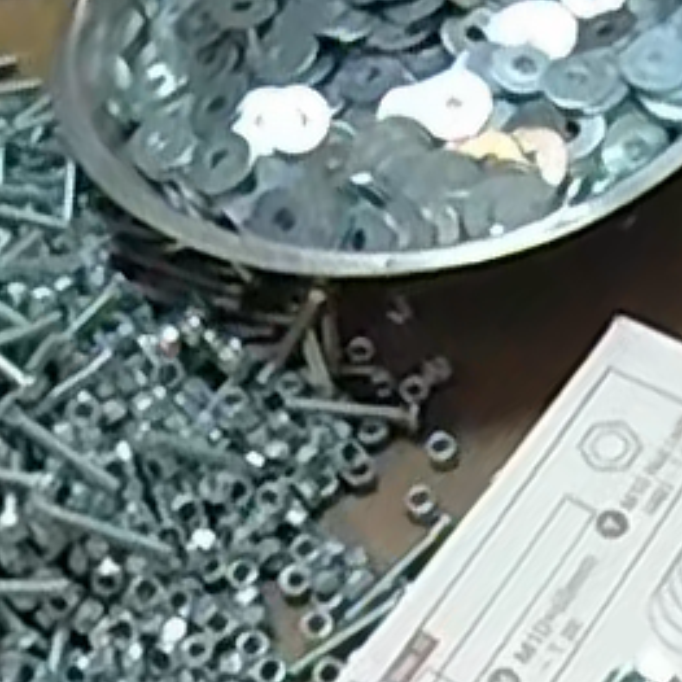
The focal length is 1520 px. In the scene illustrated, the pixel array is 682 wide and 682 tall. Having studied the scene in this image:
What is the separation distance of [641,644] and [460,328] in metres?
0.141

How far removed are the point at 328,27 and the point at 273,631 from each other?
0.213 meters

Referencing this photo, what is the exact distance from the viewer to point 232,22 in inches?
21.47

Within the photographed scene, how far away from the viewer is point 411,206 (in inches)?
19.30

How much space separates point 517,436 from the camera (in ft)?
1.553

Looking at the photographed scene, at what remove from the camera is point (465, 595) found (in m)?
0.425

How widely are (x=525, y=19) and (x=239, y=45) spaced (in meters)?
0.101

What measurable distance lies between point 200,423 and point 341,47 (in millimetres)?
145

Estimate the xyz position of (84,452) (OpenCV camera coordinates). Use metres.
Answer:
(-0.076, 0.033, 0.465)

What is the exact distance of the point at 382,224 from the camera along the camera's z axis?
492 mm

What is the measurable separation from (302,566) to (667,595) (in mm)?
111

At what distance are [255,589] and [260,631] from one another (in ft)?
0.045

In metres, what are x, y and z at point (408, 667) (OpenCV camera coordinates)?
(0.019, 0.089, 0.415)

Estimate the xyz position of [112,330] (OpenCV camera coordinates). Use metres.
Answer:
(-0.072, -0.003, 0.491)

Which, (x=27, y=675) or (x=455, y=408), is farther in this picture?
(x=455, y=408)

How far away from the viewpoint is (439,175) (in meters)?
0.496

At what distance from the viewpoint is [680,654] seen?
1.305 feet

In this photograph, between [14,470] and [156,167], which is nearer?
[14,470]

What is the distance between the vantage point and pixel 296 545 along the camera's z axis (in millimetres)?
461

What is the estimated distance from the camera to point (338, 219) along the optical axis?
0.509m
